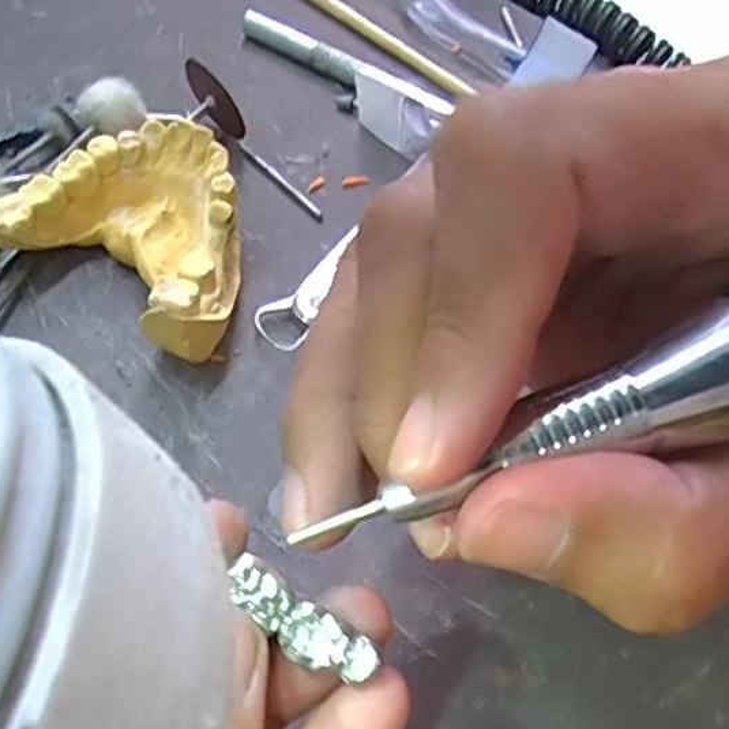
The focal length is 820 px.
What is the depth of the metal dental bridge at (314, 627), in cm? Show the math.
Opposite edges: (227, 569), (375, 675)
Physical size ≈ 2.7 cm
Size in the image = √((375 − 227)² + (675 − 569)²) = 182 px
Distance from the camera = focal length × physical size ÷ size in the image = 820 × 2.7 ÷ 182 = 12.2 cm
